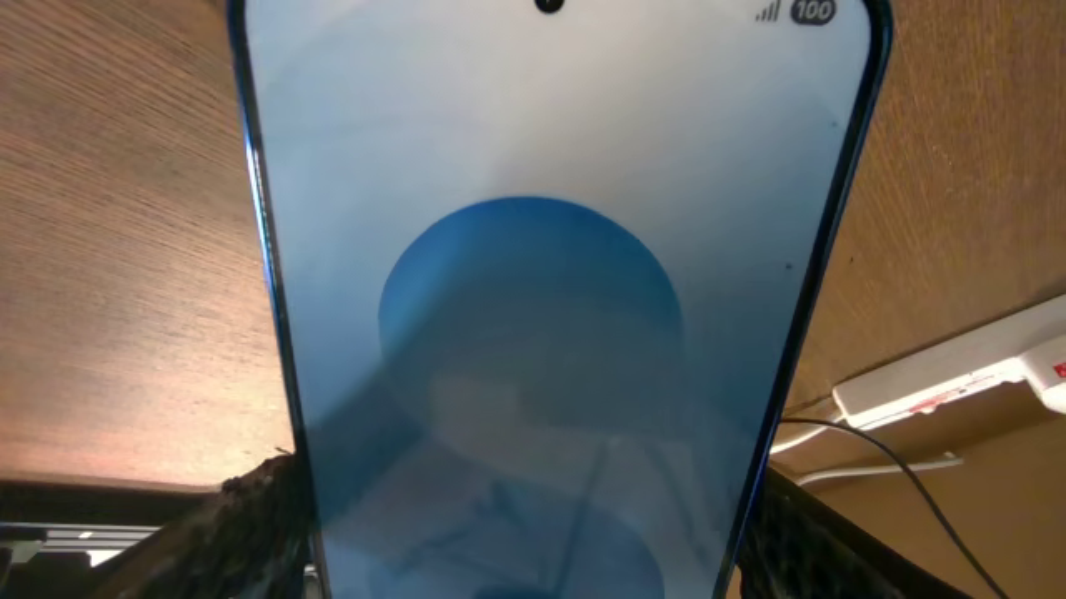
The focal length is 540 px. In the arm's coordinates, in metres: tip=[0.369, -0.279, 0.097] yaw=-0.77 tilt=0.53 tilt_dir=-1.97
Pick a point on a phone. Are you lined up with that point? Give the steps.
Phone: at (550, 333)
Going straight down, the gripper lands at: (528, 491)
Gap right in the image ≈ 0.005 m
Gap up in the image ≈ 0.035 m
Image right, in the arm's axes = (cos(yaw), sin(yaw)) = (cos(-0.77), sin(-0.77)) = (0.718, -0.696)
Image up, in the arm's axes = (-sin(yaw), cos(yaw)) = (0.696, 0.718)
Move = gap right × image right + gap up × image up = 0.005 × (0.718, -0.696) + 0.035 × (0.696, 0.718) = (0.028, 0.022) m
Goal = tip + move = (0.369, -0.279) + (0.028, 0.022) = (0.397, -0.257) m
Distance to move = √(0.028² + 0.022²) = 0.036 m
Lined up (within 0.02 m)? 0.036 ≥ 0.02, so no
